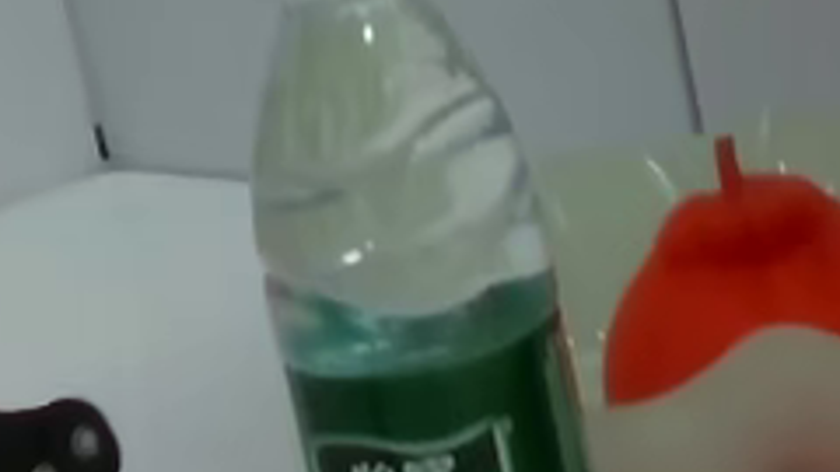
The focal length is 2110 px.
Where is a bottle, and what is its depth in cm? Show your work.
Pixel: (400, 239)
Endpoints: (276, 336), (550, 276)
Size in pixels = √((550 - 276)² + (336 - 276)²) = 280 px
Physical size ≈ 5.7 cm
Depth = focal length · physical size / size in pixels = 2110 · 5.7 / 280 = 43.0 cm
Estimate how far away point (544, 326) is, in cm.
42.9
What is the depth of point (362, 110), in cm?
42.1
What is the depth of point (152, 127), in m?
1.02
